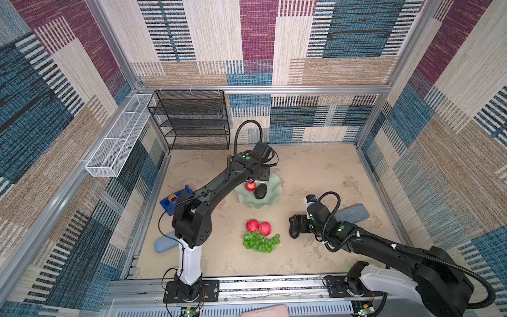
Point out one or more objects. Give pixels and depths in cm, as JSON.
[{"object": "green fake grape bunch", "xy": [254, 240], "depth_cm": 82.7}, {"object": "black mesh shelf rack", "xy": [189, 119], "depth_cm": 113.1}]
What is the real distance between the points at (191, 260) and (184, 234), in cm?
11.2
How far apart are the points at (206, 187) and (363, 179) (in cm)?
89.0
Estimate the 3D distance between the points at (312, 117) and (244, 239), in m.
0.748
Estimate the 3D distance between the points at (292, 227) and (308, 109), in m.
0.645
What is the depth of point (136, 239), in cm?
93.8
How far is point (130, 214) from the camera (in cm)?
90.2
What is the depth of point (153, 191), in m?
1.094
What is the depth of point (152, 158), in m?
1.100
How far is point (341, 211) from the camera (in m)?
0.928
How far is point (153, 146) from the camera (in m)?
1.132
